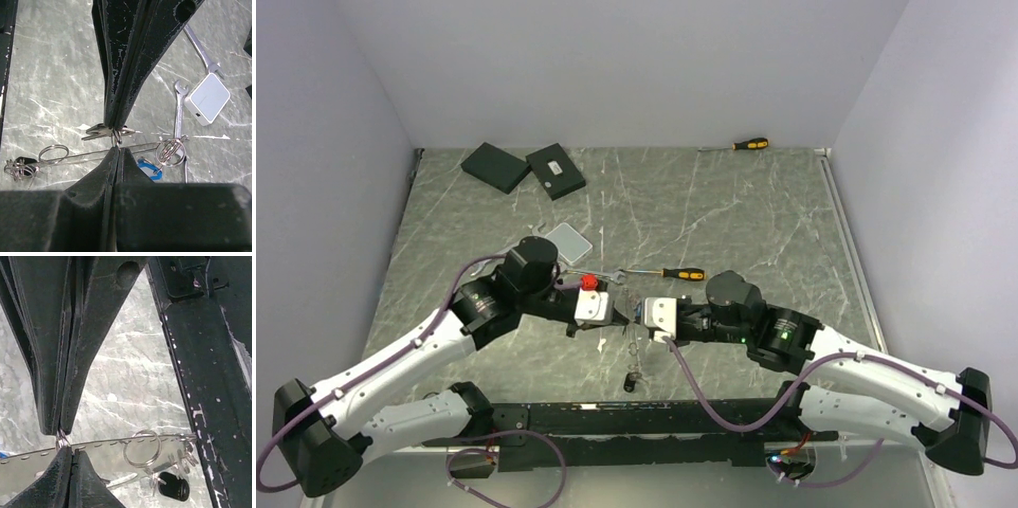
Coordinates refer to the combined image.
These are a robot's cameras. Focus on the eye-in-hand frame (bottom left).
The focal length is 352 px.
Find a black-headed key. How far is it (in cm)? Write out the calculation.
Position in the image: (174, 487)
Opposite edges: (158, 481), (189, 491)
Apparent size = √((189 - 158)² + (491 - 481)²) = 33 px
True size ≈ 3.2 cm
Distance = focal length · true size / apparent size = 352 · 3.2 / 33 = 34.1 cm
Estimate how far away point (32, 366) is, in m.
0.160
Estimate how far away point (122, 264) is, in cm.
10.6
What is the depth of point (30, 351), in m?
0.159
